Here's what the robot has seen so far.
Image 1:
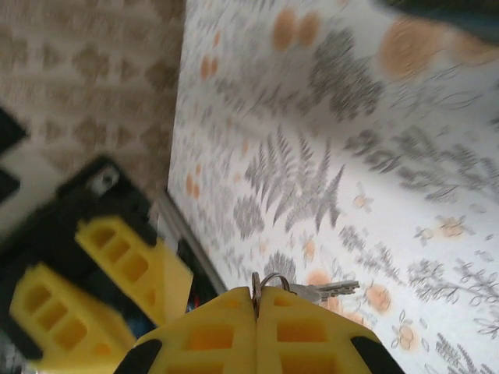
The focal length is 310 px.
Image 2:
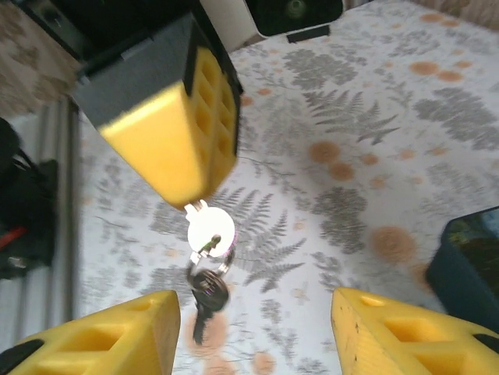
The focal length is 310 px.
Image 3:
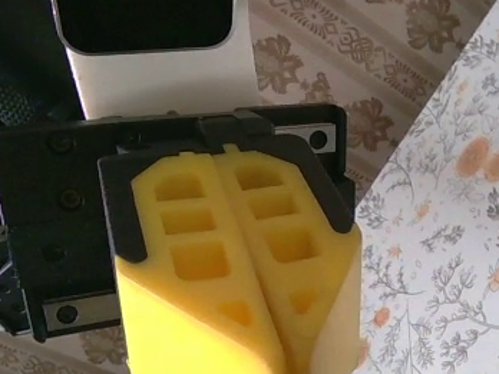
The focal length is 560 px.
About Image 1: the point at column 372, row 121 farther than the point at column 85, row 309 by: 8 cm
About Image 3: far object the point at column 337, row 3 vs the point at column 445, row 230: the point at column 337, row 3
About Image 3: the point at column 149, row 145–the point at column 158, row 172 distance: 2 cm
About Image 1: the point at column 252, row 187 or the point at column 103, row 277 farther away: the point at column 252, row 187
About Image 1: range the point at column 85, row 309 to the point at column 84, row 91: 61 cm
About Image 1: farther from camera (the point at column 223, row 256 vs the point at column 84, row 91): the point at column 84, row 91
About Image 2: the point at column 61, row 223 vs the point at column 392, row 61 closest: the point at column 61, row 223
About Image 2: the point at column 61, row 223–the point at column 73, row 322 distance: 38 cm
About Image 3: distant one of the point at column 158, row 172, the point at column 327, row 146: the point at column 327, row 146
